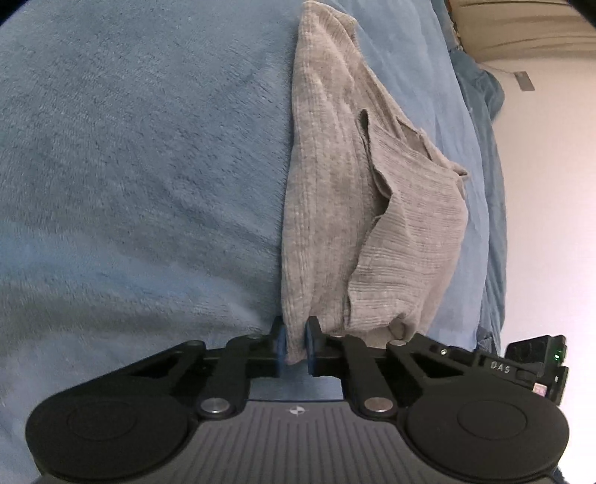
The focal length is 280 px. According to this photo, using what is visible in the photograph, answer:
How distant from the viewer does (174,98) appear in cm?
9.9

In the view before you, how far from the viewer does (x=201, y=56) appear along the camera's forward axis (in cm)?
10.5

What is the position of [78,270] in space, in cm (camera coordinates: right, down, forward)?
(-8.6, 0.7, 8.3)

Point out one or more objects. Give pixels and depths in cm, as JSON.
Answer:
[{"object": "grey garment", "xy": [335, 208], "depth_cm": 15.0}, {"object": "blue blanket", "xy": [130, 167], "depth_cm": 9.2}]

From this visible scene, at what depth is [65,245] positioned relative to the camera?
0.080 meters

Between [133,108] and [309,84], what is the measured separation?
9.6cm

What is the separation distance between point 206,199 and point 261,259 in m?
0.039

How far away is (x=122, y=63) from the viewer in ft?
0.258

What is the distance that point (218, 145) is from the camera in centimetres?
11.7

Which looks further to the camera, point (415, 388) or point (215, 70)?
point (215, 70)

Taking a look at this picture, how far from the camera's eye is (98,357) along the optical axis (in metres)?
0.088

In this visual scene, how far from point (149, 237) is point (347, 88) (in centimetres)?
14.8

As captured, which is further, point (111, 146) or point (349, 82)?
point (349, 82)

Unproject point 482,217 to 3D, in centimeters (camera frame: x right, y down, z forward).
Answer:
(32.8, -6.2, 42.1)

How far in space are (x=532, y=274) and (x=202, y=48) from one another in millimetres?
1219

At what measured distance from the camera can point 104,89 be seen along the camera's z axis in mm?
76

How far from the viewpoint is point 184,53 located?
0.098 metres

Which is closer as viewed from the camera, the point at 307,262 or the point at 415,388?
the point at 415,388
